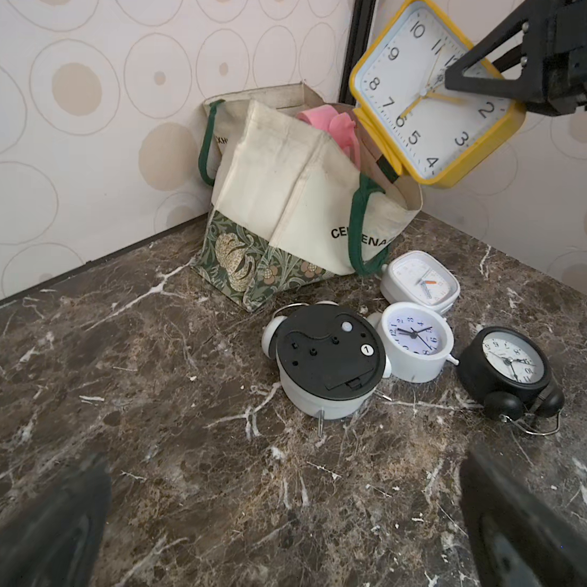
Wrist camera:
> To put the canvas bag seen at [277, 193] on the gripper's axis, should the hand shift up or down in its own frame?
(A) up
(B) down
B
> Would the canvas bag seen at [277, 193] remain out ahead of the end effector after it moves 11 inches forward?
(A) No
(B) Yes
B
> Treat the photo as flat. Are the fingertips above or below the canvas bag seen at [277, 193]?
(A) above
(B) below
B
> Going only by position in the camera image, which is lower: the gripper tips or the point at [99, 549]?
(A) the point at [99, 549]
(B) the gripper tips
A
